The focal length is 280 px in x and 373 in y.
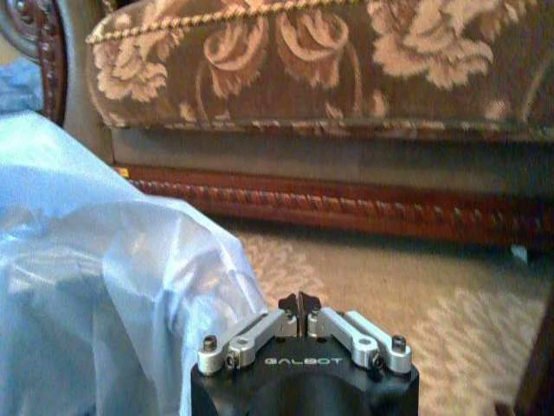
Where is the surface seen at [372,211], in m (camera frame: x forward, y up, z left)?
(0.648, 0.004, -0.214)

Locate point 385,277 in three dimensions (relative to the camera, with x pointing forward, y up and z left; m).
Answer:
(0.667, -0.113, -0.252)

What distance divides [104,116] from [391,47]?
0.640m

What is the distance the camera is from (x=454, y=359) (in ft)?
1.630

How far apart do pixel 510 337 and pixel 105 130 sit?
1.001 m

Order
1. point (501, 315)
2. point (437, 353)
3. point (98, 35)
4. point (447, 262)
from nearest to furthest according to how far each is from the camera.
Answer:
point (437, 353) < point (501, 315) < point (98, 35) < point (447, 262)

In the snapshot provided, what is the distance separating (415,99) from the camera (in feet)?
1.601

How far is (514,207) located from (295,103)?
0.490 metres

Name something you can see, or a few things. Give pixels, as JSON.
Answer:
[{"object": "bag", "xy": [112, 277]}]

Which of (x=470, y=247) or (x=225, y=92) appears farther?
(x=470, y=247)

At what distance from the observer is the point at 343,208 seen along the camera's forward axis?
26.06 inches

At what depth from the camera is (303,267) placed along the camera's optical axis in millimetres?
707

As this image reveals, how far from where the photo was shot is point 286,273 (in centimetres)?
68.8

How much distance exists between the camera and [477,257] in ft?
2.336

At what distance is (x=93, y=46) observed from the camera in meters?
0.631

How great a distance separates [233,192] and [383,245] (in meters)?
0.418

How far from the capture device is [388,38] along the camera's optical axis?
48.4 cm

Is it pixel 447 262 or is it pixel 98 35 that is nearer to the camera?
pixel 98 35
